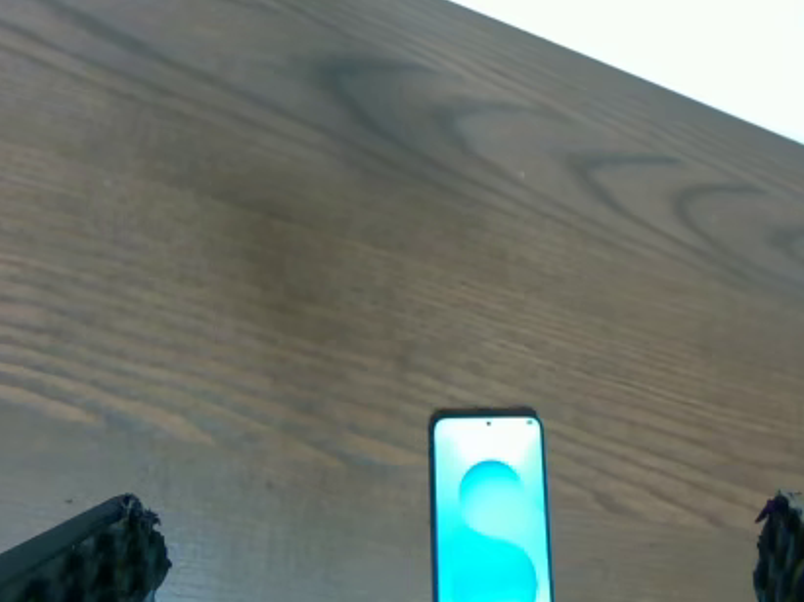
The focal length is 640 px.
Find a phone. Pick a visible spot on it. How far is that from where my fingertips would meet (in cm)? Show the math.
Where the fingertips would meet: pixel (460, 542), depth ≈ 9.5 cm
Phone: pixel (490, 475), depth ≈ 39.3 cm
Forward = object depth − fingertip depth = 39.3 − 9.5 = 29.8 cm
Right of the fingertips ≈ 1.5 cm
Down from the fingertips ≈ 6.4 cm
Total distance = √(forward² + right² + down²) = √(29.8² + 1.5² + 6.4²) = 30.5 cm
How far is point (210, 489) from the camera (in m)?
0.346
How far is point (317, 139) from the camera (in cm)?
41.5
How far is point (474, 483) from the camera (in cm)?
38.9
